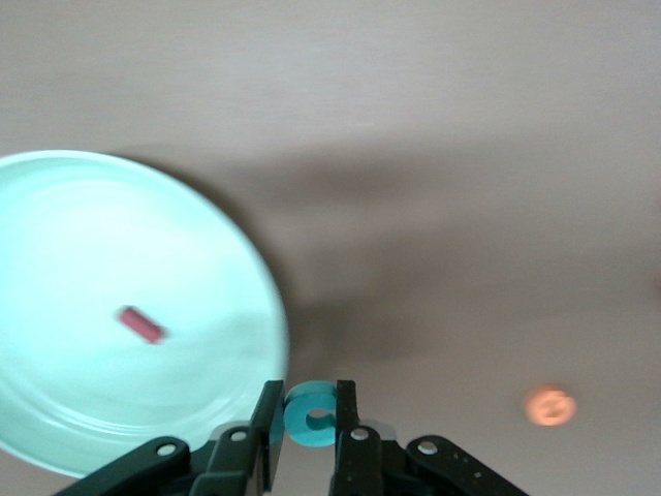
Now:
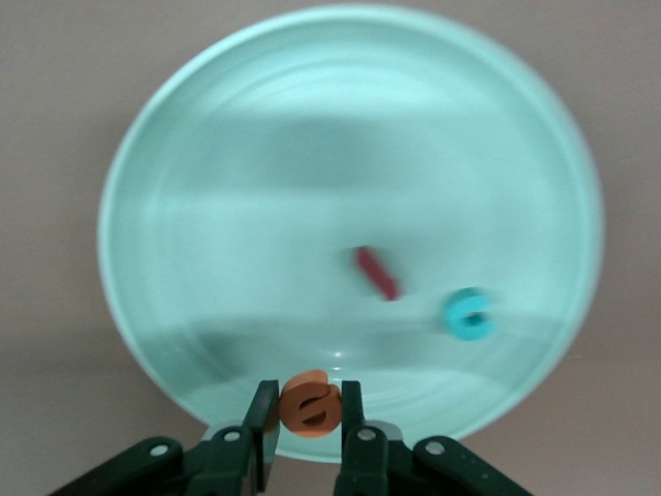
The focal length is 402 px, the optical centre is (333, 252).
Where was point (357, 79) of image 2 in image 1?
[71, 190]
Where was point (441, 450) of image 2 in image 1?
on the gripper
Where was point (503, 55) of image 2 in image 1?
[143, 163]
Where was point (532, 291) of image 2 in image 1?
[261, 321]
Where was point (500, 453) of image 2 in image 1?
[320, 457]
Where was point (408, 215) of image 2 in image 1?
[151, 277]
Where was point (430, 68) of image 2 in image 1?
[114, 175]
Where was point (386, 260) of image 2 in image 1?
[148, 313]
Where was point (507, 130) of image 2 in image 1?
[187, 207]
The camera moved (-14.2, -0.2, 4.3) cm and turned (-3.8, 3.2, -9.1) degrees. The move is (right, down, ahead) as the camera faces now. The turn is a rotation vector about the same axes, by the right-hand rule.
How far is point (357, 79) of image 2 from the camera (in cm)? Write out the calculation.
In image 1: (71, 190)
Lens distortion: small
With the camera's turn undone = (71, 190) rotated by (3.8, -3.2, 9.1) degrees = (49, 114)
Parallax in x = 49 - 357 = -308 px
Pixels from centre = 49 - 333 = -284 px
Depth = (focal length * move right - pixels from centre * move ahead) / parallax = (402 * (-14.2) - (-284) * 4.3) / (-308) = (-5708.4 - (-1221.2)) / (-308) = -4487.2 / (-308) = 14.6 cm
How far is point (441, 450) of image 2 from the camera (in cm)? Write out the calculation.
In image 1: it moves with the camera, so can't triangulate
Depth by eye ~ 10.7 cm
